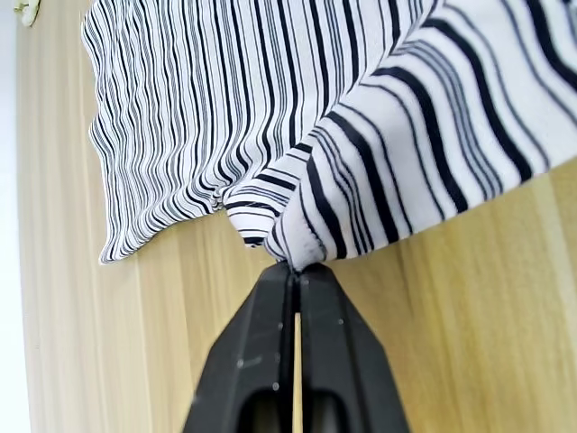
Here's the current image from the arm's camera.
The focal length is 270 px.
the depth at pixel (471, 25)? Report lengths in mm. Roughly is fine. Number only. 79
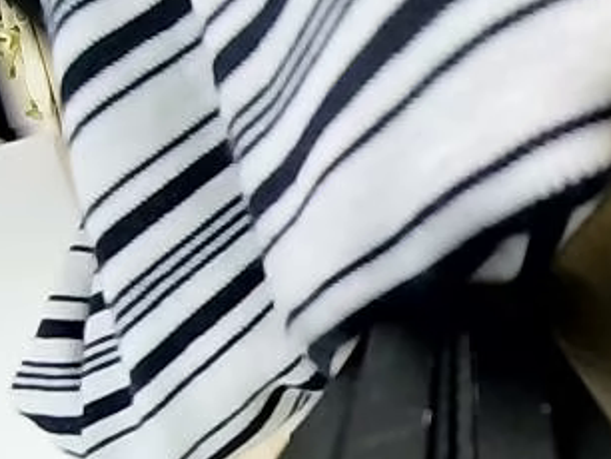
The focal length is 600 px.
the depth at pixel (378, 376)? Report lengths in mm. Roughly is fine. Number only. 68
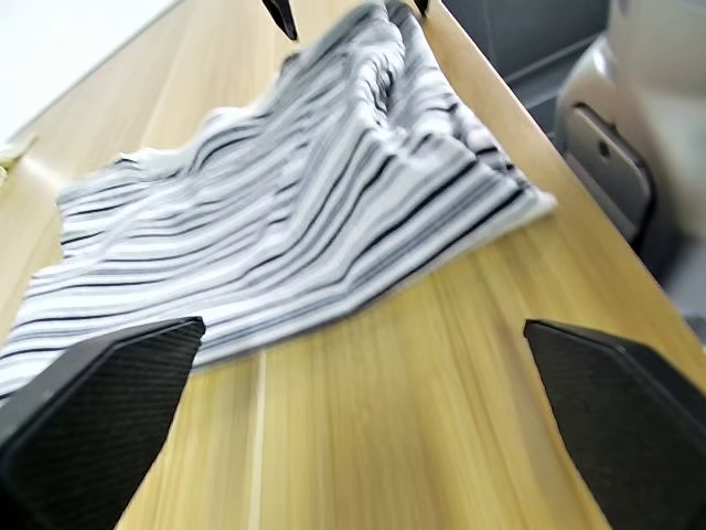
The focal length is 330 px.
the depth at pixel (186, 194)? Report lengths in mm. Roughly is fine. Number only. 233
